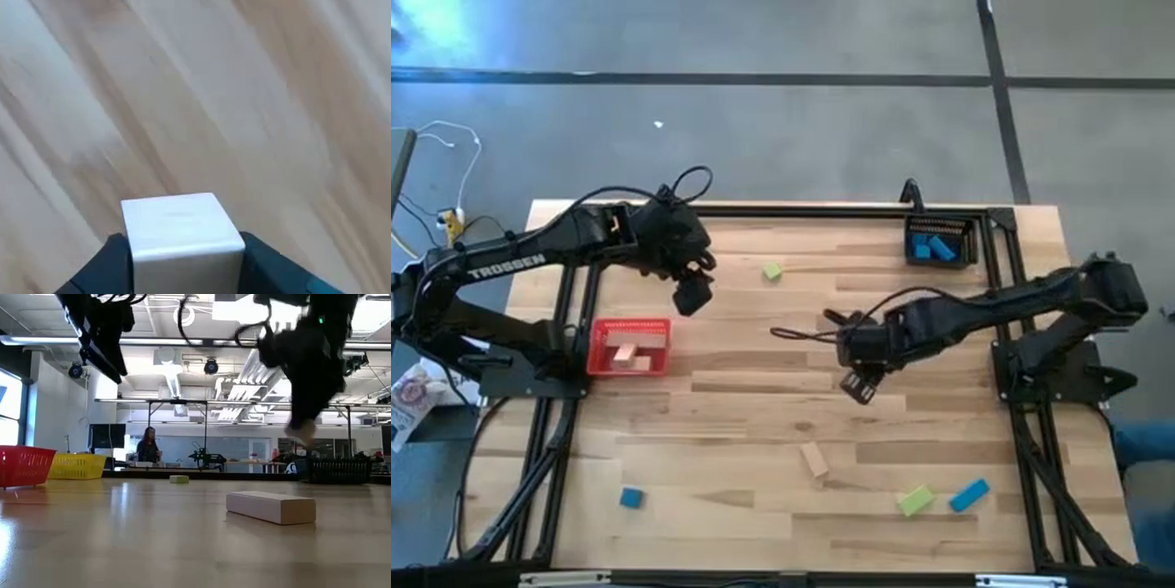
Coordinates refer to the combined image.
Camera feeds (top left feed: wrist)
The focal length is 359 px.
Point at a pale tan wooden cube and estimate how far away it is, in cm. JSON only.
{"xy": [180, 249], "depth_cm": 8.9}
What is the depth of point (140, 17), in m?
0.19
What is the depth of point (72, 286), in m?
0.07
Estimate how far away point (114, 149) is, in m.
0.19
